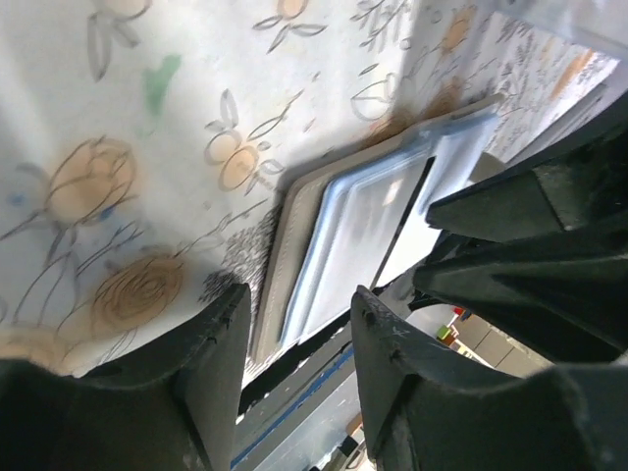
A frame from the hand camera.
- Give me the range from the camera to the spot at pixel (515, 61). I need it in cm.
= 23
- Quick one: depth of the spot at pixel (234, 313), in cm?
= 11
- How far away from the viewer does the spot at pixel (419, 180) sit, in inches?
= 7
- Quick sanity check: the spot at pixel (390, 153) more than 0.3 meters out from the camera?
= No
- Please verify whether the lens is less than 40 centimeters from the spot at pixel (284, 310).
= Yes
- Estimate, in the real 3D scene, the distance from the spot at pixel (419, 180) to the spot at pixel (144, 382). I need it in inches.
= 6
